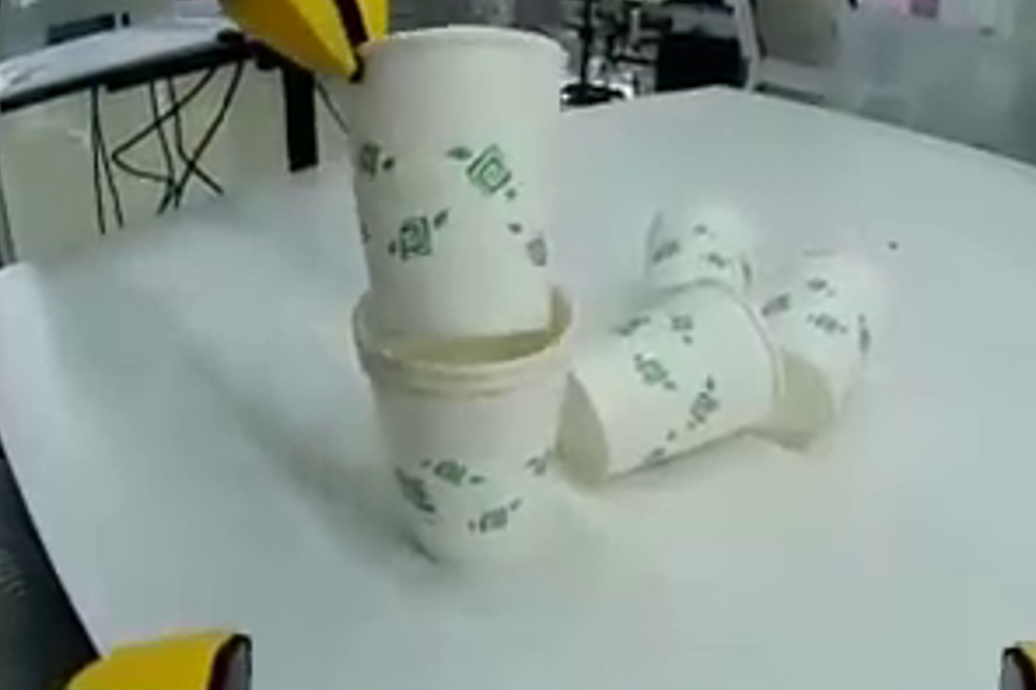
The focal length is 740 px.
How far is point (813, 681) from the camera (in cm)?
21.7
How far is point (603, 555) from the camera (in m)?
0.270
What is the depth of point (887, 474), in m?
0.325
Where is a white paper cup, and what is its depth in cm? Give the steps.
Position in the image: (680, 376)
Edges: (634, 315), (686, 449)
Apparent size = √((686 - 634)² + (449 - 315)²) = 144 px
Physical size ≈ 6.0 cm
Depth = focal length × physical size / apparent size = 740 × 6.0 / 144 = 30.8 cm
